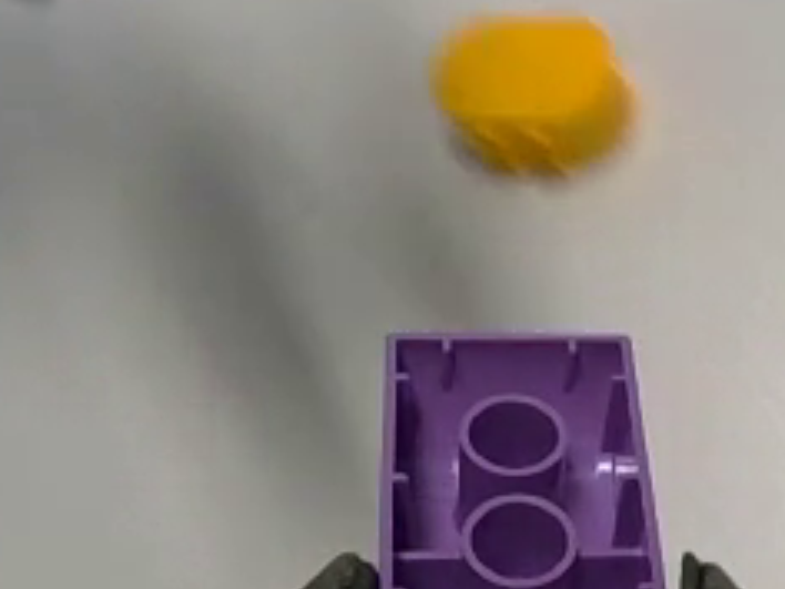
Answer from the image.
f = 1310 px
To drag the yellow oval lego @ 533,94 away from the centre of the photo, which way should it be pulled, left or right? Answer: right
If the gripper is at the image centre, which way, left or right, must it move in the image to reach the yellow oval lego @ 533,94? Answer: right
